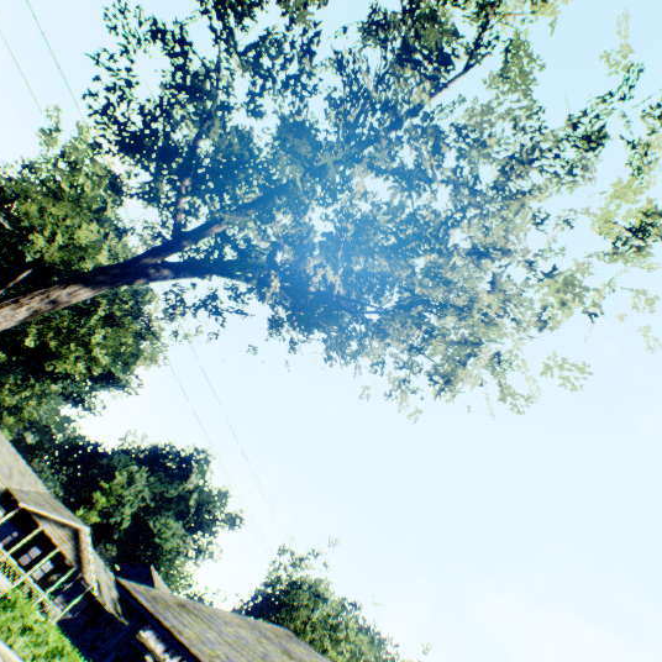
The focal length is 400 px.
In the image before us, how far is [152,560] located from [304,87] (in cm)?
7846

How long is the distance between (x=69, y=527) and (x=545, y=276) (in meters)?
41.6

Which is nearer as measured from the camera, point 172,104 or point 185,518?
point 172,104

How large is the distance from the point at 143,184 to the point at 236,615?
34.6 ft

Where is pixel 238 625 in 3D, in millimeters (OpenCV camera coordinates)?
(-2145, 6926, 9760)

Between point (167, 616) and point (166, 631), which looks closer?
point (166, 631)

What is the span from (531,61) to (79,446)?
83.1 meters

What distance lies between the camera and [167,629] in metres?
7.20

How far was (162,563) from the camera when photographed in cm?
6294

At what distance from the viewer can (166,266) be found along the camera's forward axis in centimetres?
865

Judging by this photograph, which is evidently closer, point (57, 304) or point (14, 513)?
point (57, 304)

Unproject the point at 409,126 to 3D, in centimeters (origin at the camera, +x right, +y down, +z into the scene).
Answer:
(118, -307, 573)

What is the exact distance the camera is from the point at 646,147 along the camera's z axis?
7.42 meters

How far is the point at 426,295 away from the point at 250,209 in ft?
16.3

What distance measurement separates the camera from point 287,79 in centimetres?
721

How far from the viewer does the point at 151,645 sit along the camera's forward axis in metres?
48.0

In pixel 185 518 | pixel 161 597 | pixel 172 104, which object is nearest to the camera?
pixel 172 104

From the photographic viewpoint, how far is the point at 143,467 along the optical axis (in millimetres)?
68212

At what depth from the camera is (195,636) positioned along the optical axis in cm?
743

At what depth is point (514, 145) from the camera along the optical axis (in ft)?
35.4

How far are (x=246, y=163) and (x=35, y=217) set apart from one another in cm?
2824

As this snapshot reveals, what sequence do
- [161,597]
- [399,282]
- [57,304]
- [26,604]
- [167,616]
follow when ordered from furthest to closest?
[26,604] → [399,282] → [161,597] → [167,616] → [57,304]

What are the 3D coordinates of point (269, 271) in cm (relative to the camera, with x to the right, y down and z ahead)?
(-176, -181, 1160)
